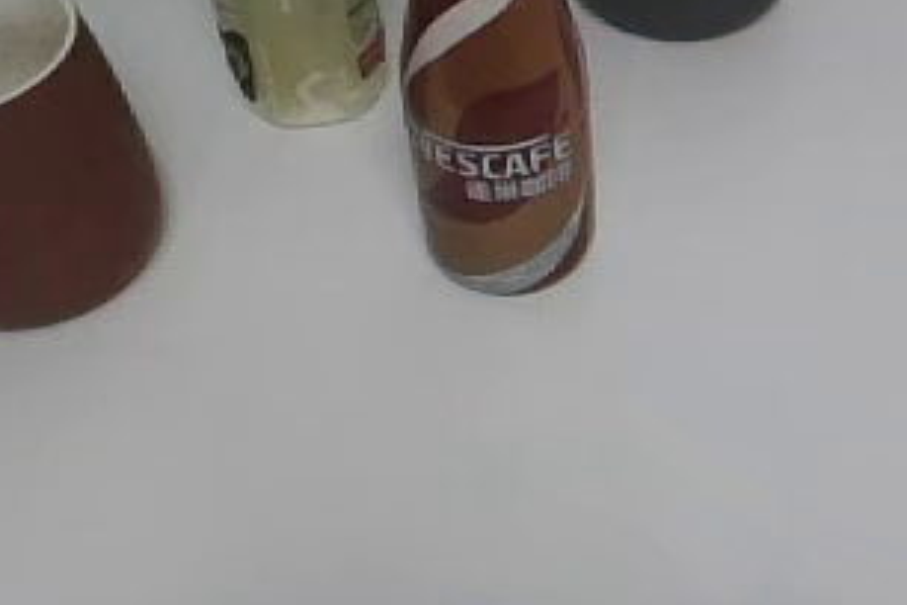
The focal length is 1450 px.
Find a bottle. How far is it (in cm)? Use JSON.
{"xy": [493, 48], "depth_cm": 40.1}
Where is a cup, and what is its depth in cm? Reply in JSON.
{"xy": [19, 137], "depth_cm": 41.1}
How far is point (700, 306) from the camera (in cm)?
46.7
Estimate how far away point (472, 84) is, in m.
0.407
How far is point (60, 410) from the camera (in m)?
0.443
